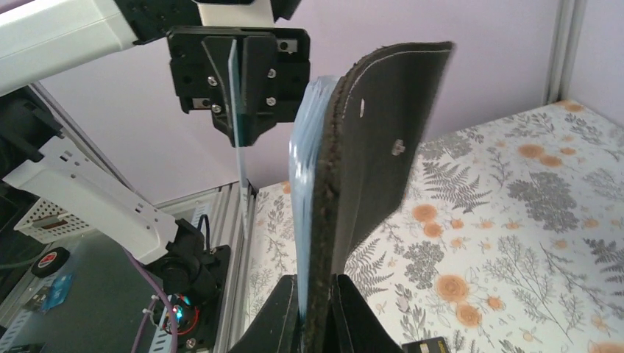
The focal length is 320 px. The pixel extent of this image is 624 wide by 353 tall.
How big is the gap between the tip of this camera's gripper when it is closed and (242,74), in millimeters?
146

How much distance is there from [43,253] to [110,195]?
624 mm

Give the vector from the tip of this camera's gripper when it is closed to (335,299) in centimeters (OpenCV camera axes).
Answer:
(0.3, -0.5, -2.0)

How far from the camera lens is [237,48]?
8.08 inches

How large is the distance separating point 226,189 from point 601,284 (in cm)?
71.1

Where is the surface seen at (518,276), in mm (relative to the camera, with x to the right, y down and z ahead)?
(276, 131, 421)

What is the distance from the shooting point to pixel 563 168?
53.1cm

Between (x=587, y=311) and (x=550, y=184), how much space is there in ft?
0.714

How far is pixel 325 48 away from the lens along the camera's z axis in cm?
60.7

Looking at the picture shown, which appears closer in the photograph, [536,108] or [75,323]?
[75,323]

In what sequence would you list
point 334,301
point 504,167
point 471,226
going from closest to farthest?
1. point 334,301
2. point 471,226
3. point 504,167

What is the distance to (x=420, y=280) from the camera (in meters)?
0.460

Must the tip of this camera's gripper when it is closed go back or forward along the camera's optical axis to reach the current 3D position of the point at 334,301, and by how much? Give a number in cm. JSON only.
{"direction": "back", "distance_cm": 2.0}

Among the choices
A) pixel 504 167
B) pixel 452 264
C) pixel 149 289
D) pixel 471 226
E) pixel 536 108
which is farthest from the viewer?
pixel 536 108

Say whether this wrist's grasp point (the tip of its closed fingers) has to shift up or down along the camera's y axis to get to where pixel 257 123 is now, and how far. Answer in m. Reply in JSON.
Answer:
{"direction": "up", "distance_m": 0.069}

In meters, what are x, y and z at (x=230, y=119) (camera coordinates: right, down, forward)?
(-0.048, -0.034, 0.181)

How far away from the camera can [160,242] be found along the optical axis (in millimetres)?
434

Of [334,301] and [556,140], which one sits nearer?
[334,301]

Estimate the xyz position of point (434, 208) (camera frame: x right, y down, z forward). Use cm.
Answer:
(21.2, 5.1, 55.2)

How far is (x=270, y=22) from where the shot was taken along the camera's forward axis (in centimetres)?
23.5

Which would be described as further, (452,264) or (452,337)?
(452,264)

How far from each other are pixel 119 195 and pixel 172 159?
1.158 ft

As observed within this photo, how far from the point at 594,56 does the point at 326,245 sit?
2.493ft

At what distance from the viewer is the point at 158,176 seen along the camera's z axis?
0.779m

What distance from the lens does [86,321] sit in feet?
1.967

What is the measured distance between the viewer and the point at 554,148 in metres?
0.567

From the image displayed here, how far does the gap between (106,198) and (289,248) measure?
307 mm
